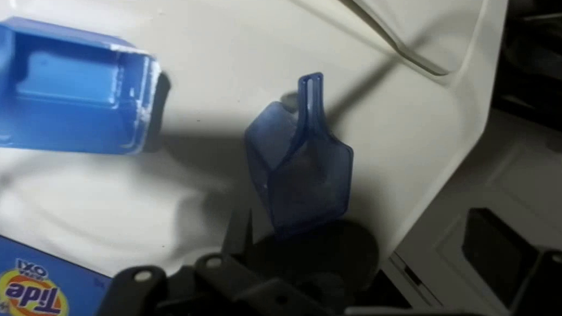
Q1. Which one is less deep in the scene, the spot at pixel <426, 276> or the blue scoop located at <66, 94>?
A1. The blue scoop located at <66, 94>

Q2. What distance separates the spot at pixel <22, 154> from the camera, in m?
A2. 0.253 metres

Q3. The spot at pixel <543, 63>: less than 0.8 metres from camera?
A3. No

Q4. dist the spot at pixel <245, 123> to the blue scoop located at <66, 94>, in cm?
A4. 12.5 centimetres

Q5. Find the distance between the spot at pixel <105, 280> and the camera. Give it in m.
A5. 0.319 metres

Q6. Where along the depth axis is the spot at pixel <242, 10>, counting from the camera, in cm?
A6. 27.0 centimetres

